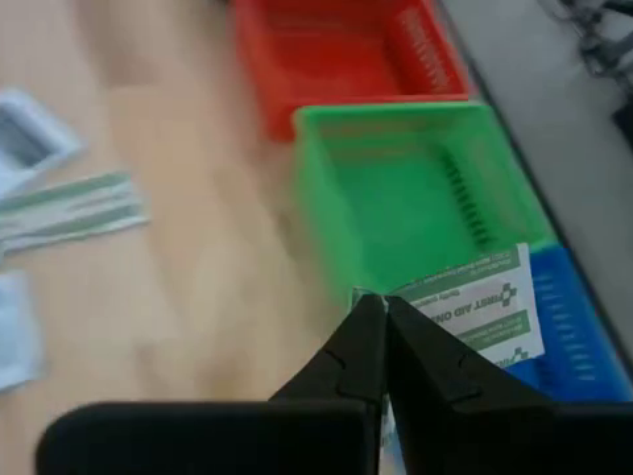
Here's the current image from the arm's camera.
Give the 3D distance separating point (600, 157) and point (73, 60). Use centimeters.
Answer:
237.6 centimeters
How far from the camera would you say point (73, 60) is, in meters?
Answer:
0.256 meters
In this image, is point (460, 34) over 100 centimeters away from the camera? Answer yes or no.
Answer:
Yes
